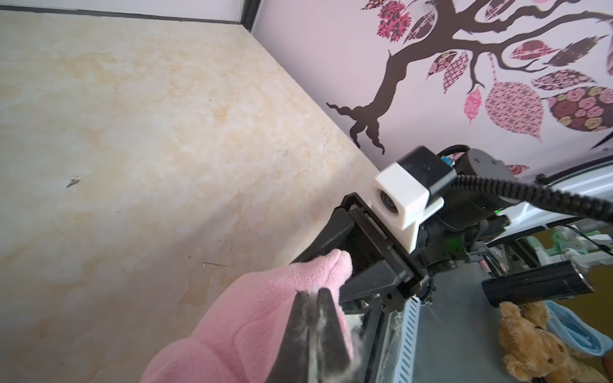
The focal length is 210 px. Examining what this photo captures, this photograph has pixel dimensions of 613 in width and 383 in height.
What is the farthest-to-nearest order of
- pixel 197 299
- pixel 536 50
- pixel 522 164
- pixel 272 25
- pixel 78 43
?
pixel 272 25 > pixel 522 164 > pixel 536 50 > pixel 78 43 > pixel 197 299

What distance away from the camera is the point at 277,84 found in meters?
0.616

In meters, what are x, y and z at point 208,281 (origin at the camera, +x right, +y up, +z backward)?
(-0.132, -0.122, -0.280)

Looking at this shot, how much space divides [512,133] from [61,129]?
2.870 feet

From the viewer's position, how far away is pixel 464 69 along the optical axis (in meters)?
0.527

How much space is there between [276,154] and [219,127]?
0.125 metres

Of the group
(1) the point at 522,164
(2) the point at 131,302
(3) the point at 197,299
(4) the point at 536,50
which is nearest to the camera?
(2) the point at 131,302

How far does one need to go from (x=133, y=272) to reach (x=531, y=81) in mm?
802

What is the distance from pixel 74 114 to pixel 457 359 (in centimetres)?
77.0

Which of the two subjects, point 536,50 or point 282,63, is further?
point 282,63

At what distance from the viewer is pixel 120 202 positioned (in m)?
0.273

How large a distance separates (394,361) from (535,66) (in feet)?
2.087

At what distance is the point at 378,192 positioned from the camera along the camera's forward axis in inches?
5.79

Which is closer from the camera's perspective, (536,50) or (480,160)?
(480,160)

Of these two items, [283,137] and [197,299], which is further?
[283,137]

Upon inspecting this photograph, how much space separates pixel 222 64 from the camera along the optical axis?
0.527m

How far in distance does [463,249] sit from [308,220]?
0.819 ft

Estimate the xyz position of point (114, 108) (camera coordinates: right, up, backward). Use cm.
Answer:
(-30.3, 10.6, -33.0)

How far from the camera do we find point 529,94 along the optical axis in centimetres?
49.1

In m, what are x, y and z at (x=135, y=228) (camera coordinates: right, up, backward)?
(-0.218, -0.054, -0.267)

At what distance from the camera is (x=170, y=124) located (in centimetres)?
36.7

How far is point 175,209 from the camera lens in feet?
0.993

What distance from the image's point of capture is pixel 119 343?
213mm
